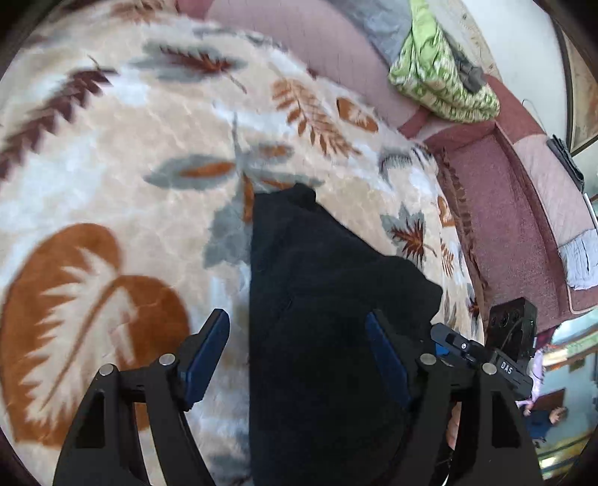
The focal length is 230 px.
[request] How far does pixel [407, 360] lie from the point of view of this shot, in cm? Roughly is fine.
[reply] 7
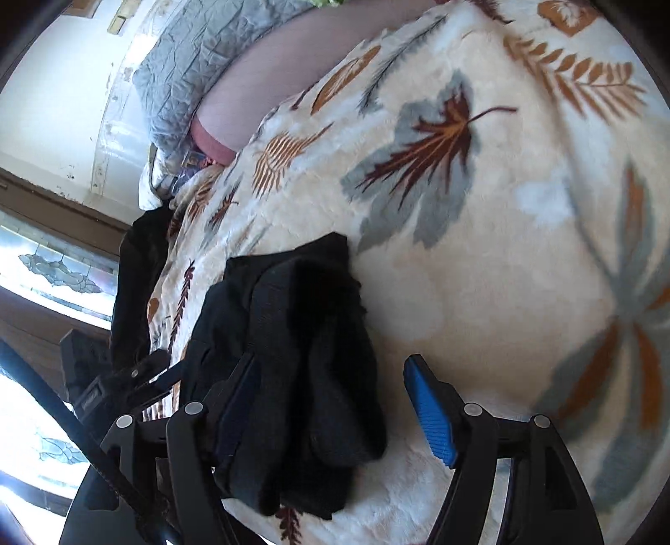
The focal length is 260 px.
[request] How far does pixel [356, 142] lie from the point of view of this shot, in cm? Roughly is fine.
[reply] 21
